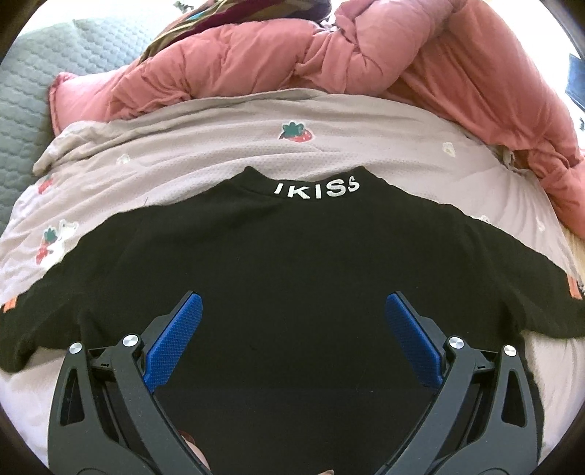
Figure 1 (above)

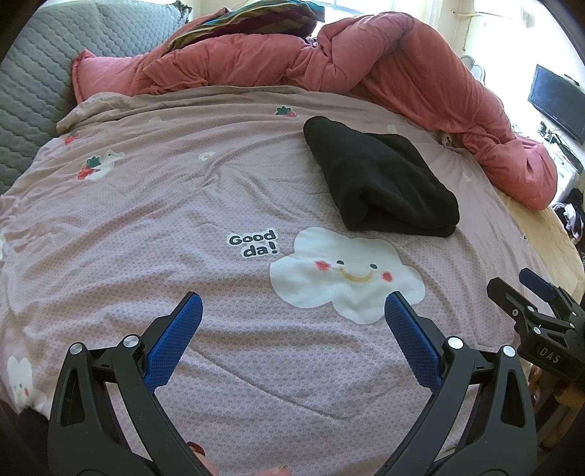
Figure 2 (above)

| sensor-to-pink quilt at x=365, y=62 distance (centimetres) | 46.7 |
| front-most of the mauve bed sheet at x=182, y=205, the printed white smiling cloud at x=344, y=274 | printed white smiling cloud |
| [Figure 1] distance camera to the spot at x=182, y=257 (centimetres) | 17.8 |
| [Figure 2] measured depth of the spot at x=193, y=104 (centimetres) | 47.9 |
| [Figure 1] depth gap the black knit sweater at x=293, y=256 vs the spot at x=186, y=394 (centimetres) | 7.7 |
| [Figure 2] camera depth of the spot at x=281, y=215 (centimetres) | 24.7 |
